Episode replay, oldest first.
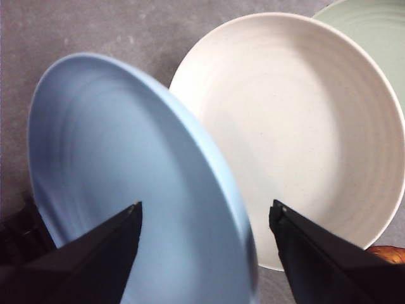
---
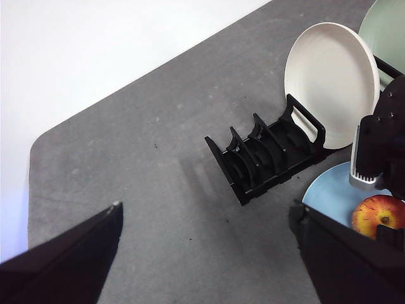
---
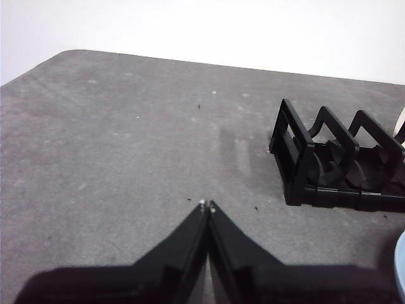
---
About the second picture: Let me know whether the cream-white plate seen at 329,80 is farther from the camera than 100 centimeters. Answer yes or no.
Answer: No
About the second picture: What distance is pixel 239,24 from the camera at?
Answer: About 83.8 centimeters.
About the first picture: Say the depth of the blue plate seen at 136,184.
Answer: That's 18.6 centimeters.
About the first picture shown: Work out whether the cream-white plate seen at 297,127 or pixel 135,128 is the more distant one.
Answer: The farther one is the cream-white plate seen at 297,127.
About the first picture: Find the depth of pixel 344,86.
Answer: About 19.5 centimeters.
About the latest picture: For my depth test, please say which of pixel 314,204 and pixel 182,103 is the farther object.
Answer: Pixel 182,103 is the farther one.
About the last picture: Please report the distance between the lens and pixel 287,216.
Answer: Approximately 31.0 centimeters.
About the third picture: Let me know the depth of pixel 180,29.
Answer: Roughly 71.4 centimeters.
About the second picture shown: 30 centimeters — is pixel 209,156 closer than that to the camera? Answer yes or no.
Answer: No
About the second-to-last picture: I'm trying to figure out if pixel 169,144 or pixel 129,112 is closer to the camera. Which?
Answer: Pixel 169,144 is closer.
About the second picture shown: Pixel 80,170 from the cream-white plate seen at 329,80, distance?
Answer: I'd say 58.7 centimeters.
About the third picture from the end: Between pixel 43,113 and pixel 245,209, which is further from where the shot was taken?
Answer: Pixel 43,113 is the more distant one.
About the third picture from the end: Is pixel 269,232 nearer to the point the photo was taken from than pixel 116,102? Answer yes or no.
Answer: No
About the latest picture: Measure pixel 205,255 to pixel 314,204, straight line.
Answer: Around 24.4 centimeters, point to point.
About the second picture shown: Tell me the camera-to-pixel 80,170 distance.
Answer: Estimated at 71.0 centimeters.
